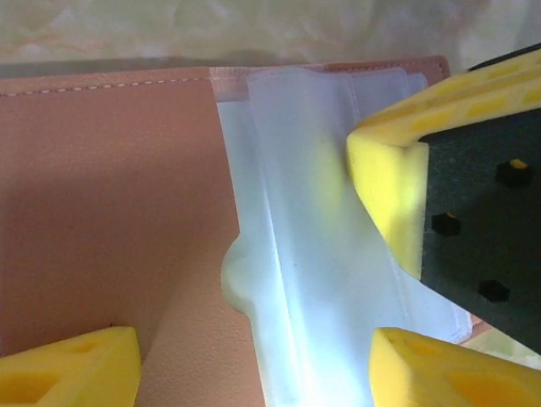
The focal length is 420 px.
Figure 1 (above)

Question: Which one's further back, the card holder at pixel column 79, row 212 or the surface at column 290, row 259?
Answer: The surface at column 290, row 259.

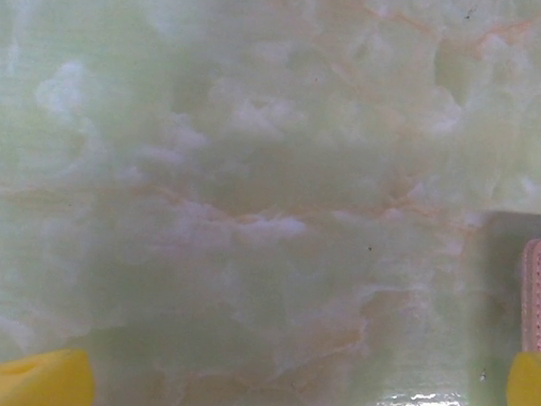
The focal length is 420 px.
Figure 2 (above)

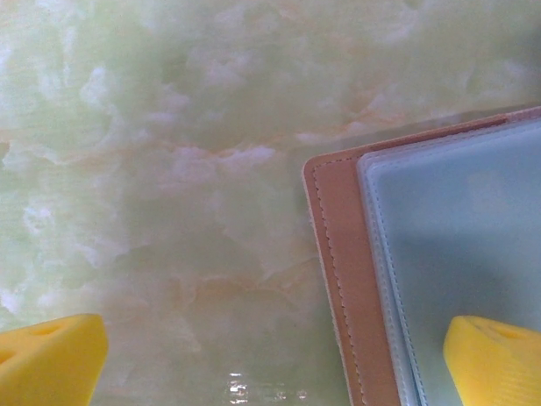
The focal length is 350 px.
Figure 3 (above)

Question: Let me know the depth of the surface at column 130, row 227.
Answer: 121 millimetres.

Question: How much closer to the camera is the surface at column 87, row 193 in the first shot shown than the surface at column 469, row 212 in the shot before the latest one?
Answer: 38 millimetres.

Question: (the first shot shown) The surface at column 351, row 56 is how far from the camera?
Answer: 136 millimetres.

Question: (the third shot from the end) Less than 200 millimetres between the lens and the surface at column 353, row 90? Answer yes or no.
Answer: Yes.

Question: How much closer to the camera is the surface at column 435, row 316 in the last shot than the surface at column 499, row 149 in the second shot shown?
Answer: 31 millimetres.

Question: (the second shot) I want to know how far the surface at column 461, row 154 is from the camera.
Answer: 127 millimetres.

